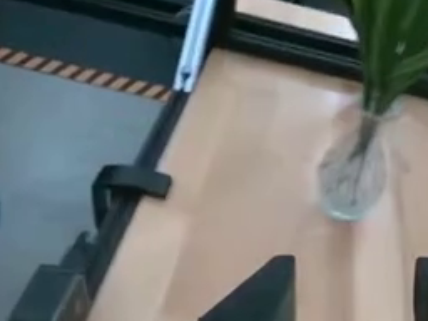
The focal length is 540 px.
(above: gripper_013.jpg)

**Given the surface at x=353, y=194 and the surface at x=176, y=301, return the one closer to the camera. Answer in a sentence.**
Of the surface at x=353, y=194 and the surface at x=176, y=301, the one in front from the camera's view is the surface at x=176, y=301.

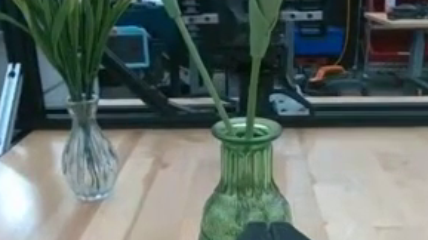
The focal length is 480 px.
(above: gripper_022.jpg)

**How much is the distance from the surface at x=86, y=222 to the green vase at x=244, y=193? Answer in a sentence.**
The direct distance between the surface at x=86, y=222 and the green vase at x=244, y=193 works out to 21.7 cm.

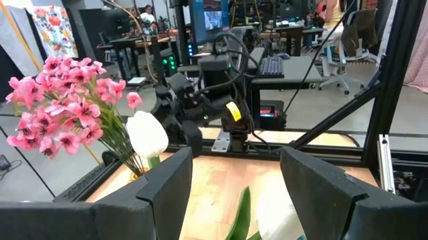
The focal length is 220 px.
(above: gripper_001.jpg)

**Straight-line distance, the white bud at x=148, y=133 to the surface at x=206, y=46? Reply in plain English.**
Straight-line distance, the white bud at x=148, y=133 to the surface at x=206, y=46: 124.6 cm.

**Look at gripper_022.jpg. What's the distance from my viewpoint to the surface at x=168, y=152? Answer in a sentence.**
Judging by eye, the surface at x=168, y=152 is 66.3 cm from the camera.

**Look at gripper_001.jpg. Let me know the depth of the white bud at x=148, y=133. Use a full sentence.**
The distance from the camera to the white bud at x=148, y=133 comes out to 21.2 cm.

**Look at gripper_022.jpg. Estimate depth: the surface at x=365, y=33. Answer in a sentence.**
The surface at x=365, y=33 lies at roughly 416.4 cm from the camera.

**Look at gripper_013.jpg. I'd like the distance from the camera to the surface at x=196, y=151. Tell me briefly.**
The depth at the surface at x=196, y=151 is 52.0 cm.

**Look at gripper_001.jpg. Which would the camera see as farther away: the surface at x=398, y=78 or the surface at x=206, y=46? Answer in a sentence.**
Comparing the surface at x=206, y=46 and the surface at x=398, y=78, the more distant object is the surface at x=206, y=46.

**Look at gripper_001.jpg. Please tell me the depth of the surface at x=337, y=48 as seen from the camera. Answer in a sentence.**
The surface at x=337, y=48 lies at roughly 363.6 cm from the camera.

